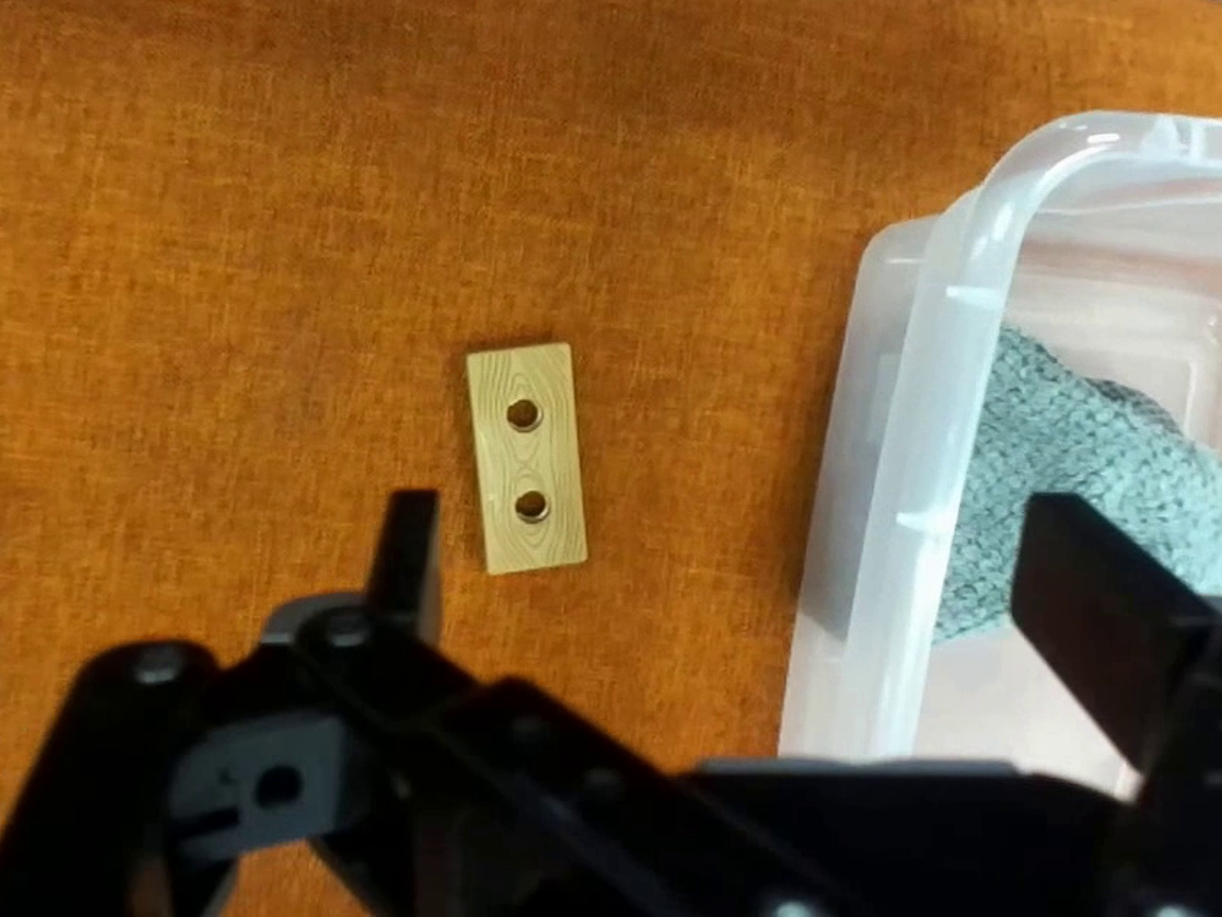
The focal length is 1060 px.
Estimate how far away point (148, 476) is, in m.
0.40
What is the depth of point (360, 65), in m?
0.39
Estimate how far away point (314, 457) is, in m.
0.41
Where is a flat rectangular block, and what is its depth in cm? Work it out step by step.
Location: (527, 462)
Opposite edges: (517, 346), (540, 569)
Size in pixels = sqrt((540 - 517)^2 + (569 - 346)^2) = 224 px
Physical size ≈ 9.1 cm
Distance = focal length * physical size / size in pixels = 1060 * 9.1 / 224 = 43.1 cm
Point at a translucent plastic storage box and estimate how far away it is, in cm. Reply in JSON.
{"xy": [933, 469], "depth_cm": 29.9}
